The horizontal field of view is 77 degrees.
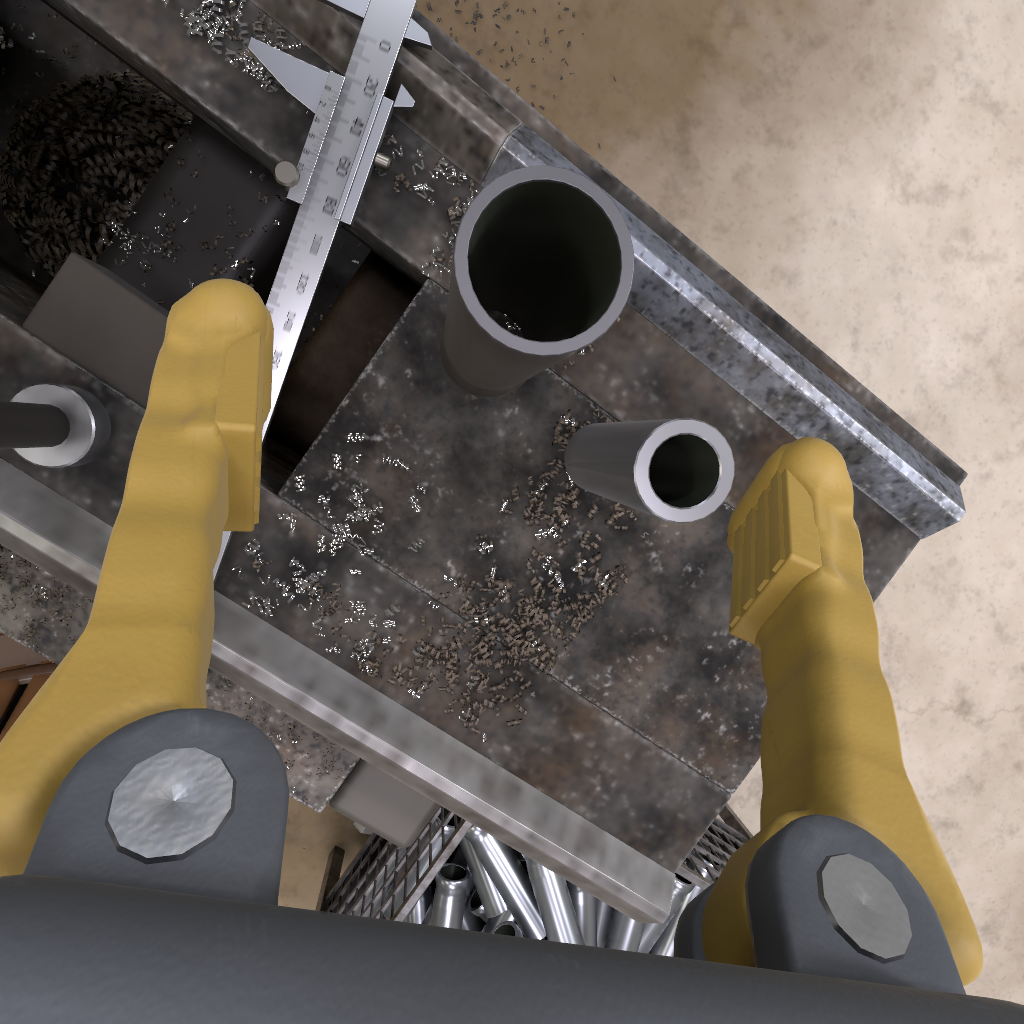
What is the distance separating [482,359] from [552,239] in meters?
0.05

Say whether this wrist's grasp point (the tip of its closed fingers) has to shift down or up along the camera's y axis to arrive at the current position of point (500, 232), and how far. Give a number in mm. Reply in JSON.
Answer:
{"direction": "up", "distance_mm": 73}

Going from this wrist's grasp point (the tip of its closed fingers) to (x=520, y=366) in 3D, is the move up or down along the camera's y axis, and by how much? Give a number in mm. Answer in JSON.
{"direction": "up", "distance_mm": 28}

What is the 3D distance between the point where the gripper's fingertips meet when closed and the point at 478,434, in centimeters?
22.9

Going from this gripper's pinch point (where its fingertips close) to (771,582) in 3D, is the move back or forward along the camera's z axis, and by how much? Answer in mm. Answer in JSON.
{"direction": "back", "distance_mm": 25}

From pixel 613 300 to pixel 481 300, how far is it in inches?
6.30

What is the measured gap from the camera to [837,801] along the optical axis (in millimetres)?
75

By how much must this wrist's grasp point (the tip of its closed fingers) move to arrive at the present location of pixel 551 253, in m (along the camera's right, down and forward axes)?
(0.011, -0.073, 0.094)

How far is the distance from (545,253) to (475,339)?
0.06 meters

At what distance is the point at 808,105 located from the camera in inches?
48.46

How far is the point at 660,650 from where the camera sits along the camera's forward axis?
1.281 feet

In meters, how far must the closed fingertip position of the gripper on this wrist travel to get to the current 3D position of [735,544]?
0.05

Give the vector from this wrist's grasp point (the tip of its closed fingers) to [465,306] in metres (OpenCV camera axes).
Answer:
(-0.015, -0.036, 0.039)

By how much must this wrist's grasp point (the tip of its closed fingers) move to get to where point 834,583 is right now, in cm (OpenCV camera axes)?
(4.9, 3.1, -3.1)

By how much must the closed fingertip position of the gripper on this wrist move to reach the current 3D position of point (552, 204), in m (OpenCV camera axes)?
(0.009, -0.071, 0.054)

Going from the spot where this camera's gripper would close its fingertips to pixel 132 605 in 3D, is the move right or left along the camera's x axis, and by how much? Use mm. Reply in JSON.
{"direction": "left", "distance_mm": 43}

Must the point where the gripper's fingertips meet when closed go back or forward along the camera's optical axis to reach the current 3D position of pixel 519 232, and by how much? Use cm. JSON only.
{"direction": "forward", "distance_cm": 8.1}

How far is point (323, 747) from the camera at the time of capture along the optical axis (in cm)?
42.9

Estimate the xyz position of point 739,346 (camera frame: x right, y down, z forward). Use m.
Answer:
(0.126, -0.092, 0.357)

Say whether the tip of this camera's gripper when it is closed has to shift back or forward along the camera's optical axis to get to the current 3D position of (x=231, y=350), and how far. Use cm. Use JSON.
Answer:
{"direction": "back", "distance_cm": 2.9}
